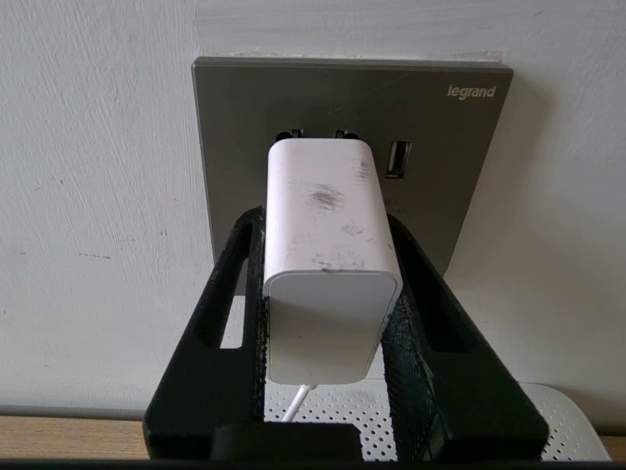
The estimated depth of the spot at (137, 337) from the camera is 21.2 centimeters.
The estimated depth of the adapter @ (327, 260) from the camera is 9.4 centimeters.
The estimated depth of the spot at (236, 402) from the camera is 6.9 centimeters.
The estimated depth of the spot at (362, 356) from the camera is 11.7 centimeters.
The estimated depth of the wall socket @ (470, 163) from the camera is 14.2 centimeters.
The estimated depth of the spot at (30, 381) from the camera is 24.0 centimeters.
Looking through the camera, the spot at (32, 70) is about 13.0 centimeters away.
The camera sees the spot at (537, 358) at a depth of 21.4 centimeters.
